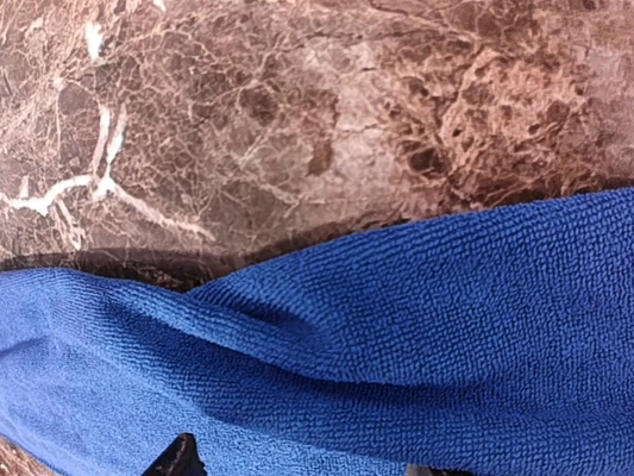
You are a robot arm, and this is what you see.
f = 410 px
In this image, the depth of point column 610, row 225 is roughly 0.064 meters.
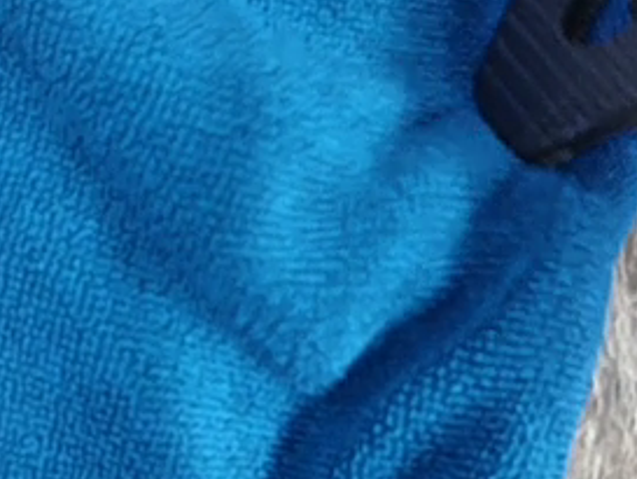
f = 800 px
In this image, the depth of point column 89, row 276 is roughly 0.090 meters.
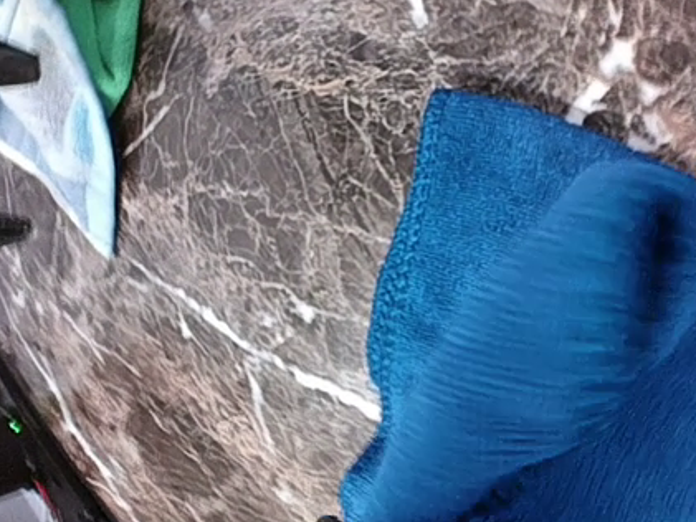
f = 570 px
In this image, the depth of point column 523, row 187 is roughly 0.138 meters.
